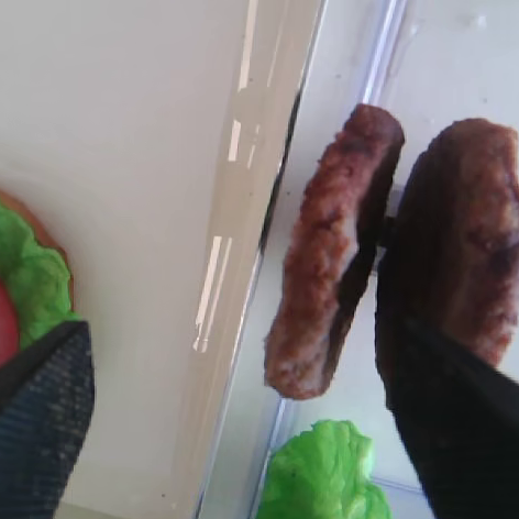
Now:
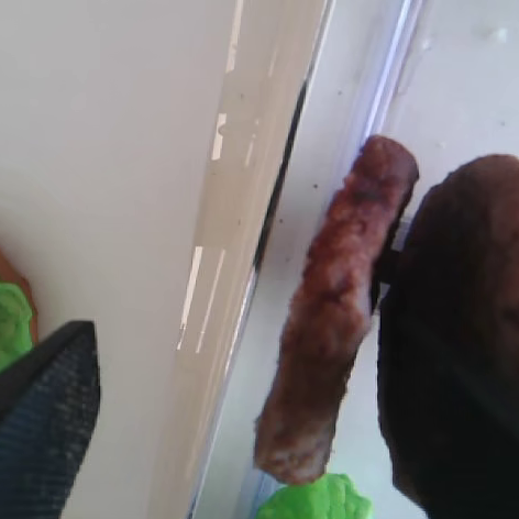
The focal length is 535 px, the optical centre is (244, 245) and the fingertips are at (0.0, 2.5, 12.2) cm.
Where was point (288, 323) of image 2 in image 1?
[289, 249]
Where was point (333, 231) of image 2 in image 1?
[325, 174]
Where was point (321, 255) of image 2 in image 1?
[315, 192]
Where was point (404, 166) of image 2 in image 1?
[388, 127]
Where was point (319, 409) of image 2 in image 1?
[315, 321]
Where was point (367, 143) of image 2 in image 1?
[356, 109]
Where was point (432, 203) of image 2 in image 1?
[419, 168]
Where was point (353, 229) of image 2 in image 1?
[341, 172]
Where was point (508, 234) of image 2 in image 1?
[472, 176]
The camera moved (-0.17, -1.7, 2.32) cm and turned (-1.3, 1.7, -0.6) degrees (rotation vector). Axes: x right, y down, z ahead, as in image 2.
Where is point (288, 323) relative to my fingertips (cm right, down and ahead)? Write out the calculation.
Match in image 1: (289, 249)
Lens distortion: small
Corrected for the turn = (289, 249) rotated by (1.3, -1.7, 0.6) degrees = (273, 237)
Parallax in y = 237 - 323 = -86 px
Pixels from centre = 237 - 245 = -8 px
Depth = (focal length × move down - pixels from centre × move ahead) / parallax = (535 × (-1.7) - (-8) × 2.32) / (-86) = (-909.5 - (-18.56)) / (-86) = -890.94 / (-86) = 10.4 cm
Right of the camera = (x - centre x) × depth / focal length = (288 - 244) × 10.4 / 535 = 0.9 cm
Down from the camera = (y - centre y) × depth / focal length = (323 - 245) × 10.4 / 535 = 1.5 cm
Offset = (right, down, depth) - fingertips = (0.9, 1.5, 10.4) - (0.0, 2.5, 12.2) = (0.9, -1.0, -1.8) cm
Would closing now pinch that exact spot? maybe
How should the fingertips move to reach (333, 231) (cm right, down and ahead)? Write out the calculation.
Match in image 1: (325, 174)
Lens distortion: small
Corrected for the turn = (325, 174) rotated by (1.3, -1.7, 0.6) degrees = (310, 163)
Parallax in y = 163 - 231 = -68 px
Pixels from centre = 163 - 245 = -82 px
Depth = (focal length × move down - pixels from centre × move ahead) / parallax = (535 × (-1.7) - (-82) × 2.32) / (-68) = (-909.5 - (-190.24)) / (-68) = -719.26 / (-68) = 10.6 cm
Right of the camera = (x - centre x) × depth / focal length = (333 - 244) × 10.6 / 535 = 1.8 cm
Down from the camera = (y - centre y) × depth / focal length = (231 - 245) × 10.6 / 535 = -0.3 cm
Offset = (right, down, depth) - fingertips = (1.8, -0.3, 10.6) - (0.0, 2.5, 12.2) = (1.8, -2.8, -1.6) cm
Would closing now pinch that exact spot? no
